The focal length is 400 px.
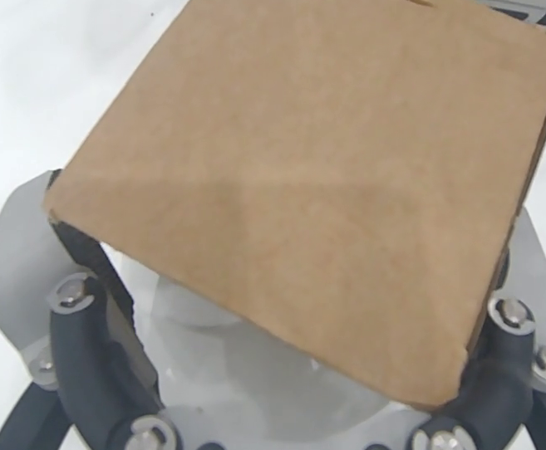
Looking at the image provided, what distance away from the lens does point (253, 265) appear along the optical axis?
0.230 ft

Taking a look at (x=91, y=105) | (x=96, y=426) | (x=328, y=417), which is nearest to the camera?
(x=96, y=426)

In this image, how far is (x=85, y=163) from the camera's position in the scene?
0.252 ft

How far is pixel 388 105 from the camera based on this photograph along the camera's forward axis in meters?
0.077

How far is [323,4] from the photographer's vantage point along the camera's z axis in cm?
8.3

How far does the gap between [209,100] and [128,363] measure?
52 mm

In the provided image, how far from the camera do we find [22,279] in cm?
8.2

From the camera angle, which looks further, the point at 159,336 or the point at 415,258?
the point at 159,336

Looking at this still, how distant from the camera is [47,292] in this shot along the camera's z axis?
3.24 inches

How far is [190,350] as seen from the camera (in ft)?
0.475

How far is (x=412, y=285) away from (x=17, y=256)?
0.077 metres

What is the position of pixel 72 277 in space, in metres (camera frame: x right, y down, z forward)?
(-0.040, 0.010, 0.083)

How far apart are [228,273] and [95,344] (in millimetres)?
28

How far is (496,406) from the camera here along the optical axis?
6.6 cm

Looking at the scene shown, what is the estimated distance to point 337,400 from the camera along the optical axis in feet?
0.462

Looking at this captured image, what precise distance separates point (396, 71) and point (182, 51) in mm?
45

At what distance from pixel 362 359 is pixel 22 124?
0.539ft

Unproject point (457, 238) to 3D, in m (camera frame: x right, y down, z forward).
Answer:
(0.034, 0.003, 0.072)

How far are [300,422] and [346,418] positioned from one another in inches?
0.62

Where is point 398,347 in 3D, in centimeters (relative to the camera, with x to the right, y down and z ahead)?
(2.1, 2.1, 6.8)

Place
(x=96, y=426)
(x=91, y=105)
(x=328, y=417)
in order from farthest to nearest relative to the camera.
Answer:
(x=91, y=105)
(x=328, y=417)
(x=96, y=426)

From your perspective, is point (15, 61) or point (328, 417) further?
point (15, 61)

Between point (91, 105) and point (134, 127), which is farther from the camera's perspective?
point (91, 105)
